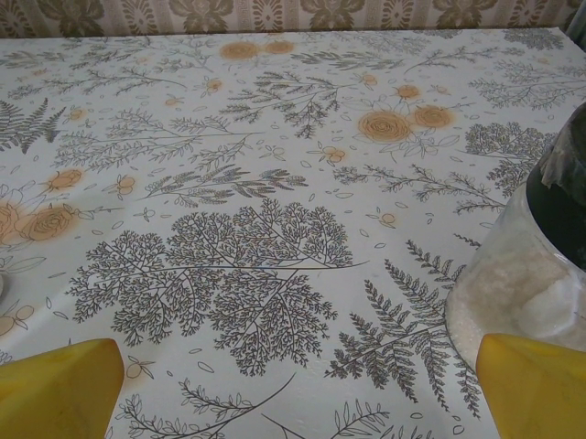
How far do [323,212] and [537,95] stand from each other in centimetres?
22.9

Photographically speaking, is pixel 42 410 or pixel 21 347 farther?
pixel 21 347

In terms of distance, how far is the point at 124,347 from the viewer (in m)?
0.171

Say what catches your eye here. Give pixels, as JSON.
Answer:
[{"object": "glass jar", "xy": [522, 293]}]

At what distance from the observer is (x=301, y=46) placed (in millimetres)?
366

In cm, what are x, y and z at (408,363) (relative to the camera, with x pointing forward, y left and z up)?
(16.4, -5.2, -6.7)

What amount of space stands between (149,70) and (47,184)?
15.6 centimetres

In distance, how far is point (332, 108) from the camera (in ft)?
0.965

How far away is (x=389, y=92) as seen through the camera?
0.308 meters

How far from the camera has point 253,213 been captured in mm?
224

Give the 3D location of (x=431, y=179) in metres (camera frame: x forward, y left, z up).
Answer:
(0.240, -0.092, 0.027)

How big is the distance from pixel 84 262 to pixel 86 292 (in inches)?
0.83

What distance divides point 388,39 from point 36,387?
1.326ft

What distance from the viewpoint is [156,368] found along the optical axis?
0.542 ft

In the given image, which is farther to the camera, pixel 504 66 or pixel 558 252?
pixel 504 66

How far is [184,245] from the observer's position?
0.209 meters

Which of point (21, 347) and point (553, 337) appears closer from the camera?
point (553, 337)

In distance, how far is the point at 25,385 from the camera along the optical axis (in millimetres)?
69
